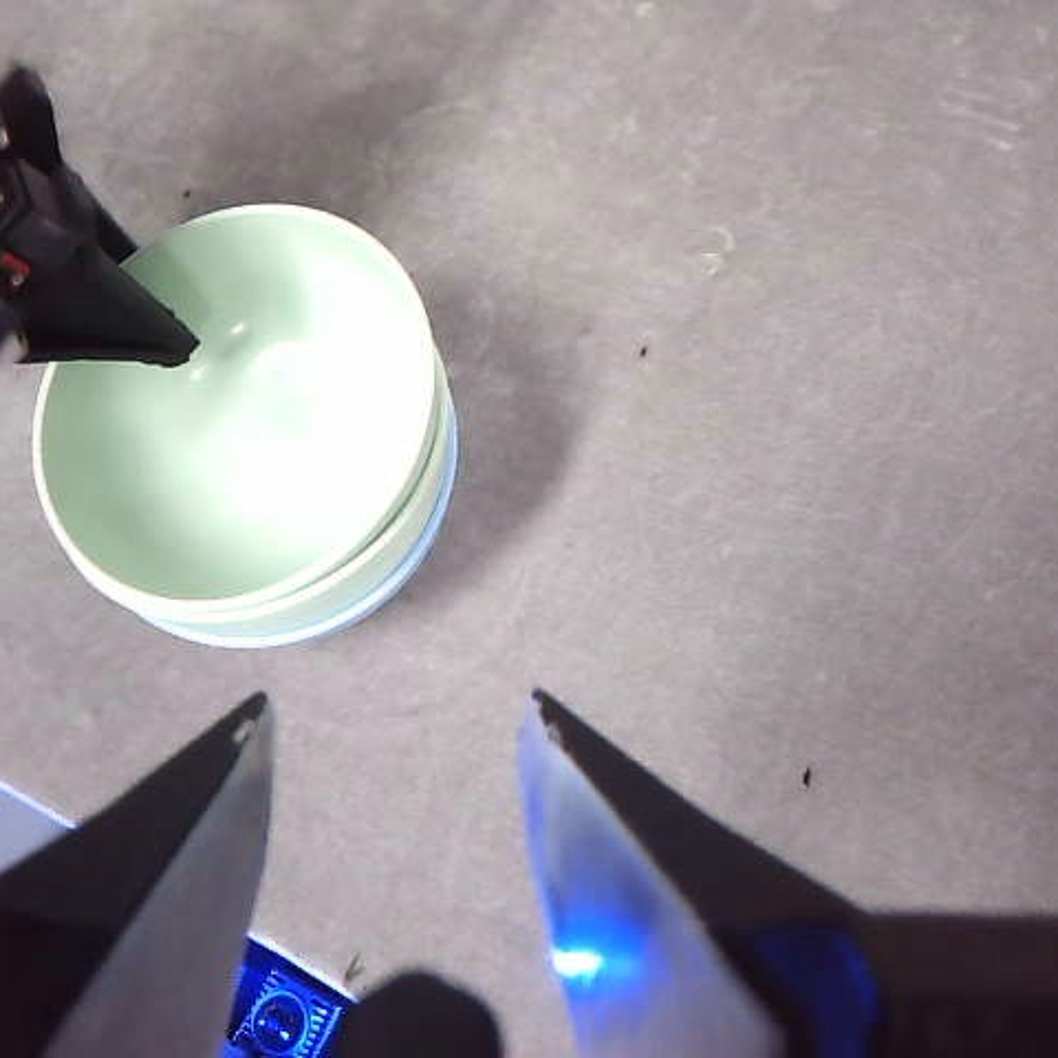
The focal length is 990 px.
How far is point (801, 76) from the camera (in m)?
0.41
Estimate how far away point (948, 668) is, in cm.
33.0
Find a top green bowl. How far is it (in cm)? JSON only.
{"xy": [210, 483], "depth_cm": 36.7}
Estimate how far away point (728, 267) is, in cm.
39.1
